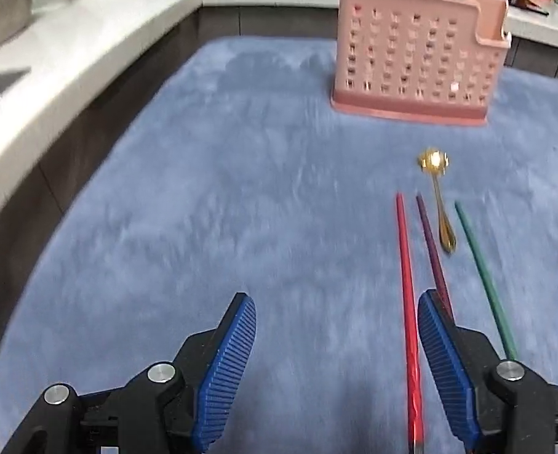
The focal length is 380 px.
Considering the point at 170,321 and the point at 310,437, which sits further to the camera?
the point at 170,321

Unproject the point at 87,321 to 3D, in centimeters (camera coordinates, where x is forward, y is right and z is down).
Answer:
(24.6, -14.1, 6.9)

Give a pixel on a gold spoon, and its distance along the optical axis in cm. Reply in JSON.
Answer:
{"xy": [438, 194], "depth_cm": 31.3}

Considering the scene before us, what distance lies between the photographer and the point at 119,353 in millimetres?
230

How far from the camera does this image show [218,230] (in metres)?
0.30

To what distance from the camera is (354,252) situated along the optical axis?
0.28 meters

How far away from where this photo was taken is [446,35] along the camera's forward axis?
313mm

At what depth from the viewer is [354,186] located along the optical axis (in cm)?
32.2

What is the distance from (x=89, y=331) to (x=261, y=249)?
144 mm

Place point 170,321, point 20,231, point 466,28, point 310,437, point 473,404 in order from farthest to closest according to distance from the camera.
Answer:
point 20,231
point 466,28
point 170,321
point 310,437
point 473,404

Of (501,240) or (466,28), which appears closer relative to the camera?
(501,240)

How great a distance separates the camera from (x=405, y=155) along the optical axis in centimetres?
34.9

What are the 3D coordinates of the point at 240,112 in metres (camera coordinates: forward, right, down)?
(0.406, -0.045, -0.126)

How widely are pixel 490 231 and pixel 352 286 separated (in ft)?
0.44

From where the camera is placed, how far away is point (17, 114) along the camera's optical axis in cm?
32.0

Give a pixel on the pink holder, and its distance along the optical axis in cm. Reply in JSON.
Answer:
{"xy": [417, 58], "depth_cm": 33.6}

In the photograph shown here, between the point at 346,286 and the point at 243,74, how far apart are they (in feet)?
1.08

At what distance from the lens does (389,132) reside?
0.37 metres

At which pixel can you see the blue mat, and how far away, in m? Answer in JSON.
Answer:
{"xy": [242, 200], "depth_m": 0.317}

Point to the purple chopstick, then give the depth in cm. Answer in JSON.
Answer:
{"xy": [432, 249], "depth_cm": 27.0}

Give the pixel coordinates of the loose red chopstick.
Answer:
[411,342]

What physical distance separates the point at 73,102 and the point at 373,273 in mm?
366
